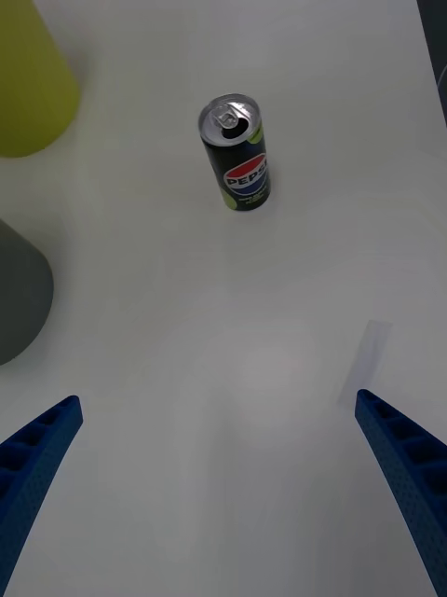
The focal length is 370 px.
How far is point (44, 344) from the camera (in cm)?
39.2
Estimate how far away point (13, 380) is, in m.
0.388
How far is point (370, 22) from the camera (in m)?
0.424
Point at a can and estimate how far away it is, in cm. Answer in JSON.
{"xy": [237, 155], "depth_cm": 30.1}
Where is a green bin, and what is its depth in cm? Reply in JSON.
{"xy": [28, 80], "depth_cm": 40.7}
